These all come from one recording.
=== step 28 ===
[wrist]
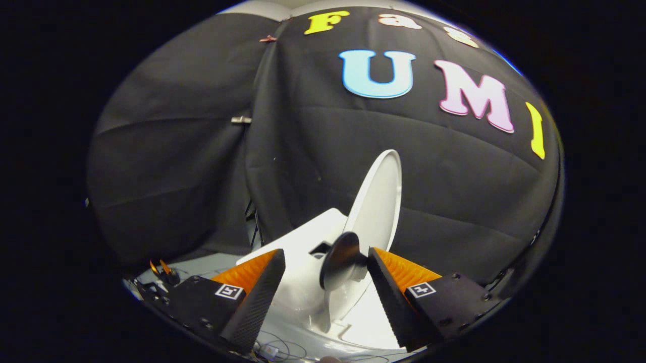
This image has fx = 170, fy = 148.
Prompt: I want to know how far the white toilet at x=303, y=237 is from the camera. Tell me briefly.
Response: Estimated at 34.8 cm.

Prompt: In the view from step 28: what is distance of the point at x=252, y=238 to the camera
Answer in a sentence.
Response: It's 102.2 cm away.

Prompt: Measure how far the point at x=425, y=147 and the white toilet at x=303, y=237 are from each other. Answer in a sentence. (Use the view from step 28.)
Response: It comes to 53.7 cm.

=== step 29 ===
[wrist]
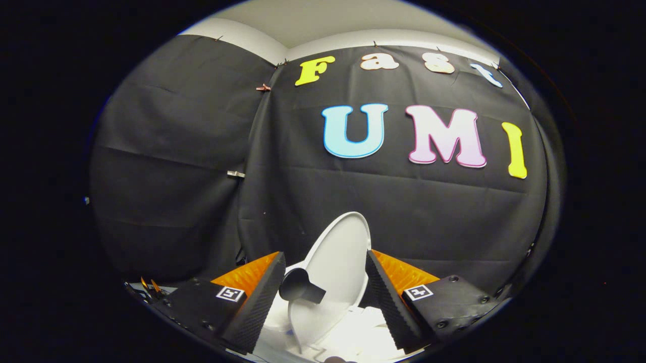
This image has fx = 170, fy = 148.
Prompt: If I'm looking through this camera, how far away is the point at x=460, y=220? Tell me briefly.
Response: 48.8 cm, roughly.

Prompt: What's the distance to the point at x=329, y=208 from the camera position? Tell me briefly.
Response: Around 74.3 cm.

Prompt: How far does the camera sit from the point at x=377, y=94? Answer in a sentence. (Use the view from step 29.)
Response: I'd say 70.2 cm.

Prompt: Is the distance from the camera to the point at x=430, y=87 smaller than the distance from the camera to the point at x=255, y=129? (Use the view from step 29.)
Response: yes

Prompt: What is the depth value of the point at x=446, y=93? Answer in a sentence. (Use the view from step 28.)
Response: The depth is 41.0 cm.

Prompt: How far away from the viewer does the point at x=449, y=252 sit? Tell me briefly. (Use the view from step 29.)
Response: Around 48.4 cm.

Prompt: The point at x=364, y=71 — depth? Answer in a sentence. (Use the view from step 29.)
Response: That's 74.0 cm.

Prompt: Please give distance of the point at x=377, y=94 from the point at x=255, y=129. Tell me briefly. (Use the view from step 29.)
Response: approx 74.9 cm

